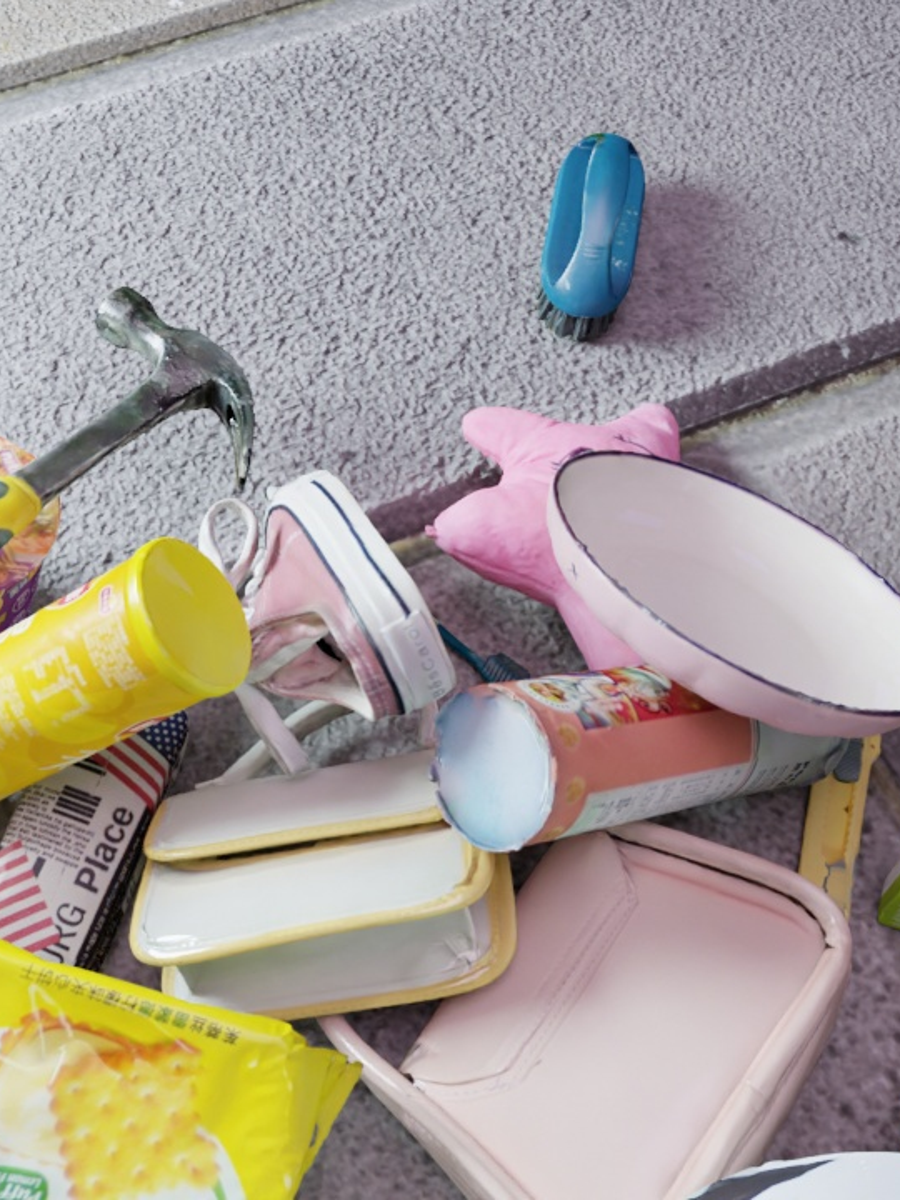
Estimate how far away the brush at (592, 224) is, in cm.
91.5
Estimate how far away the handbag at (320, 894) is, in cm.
70.3
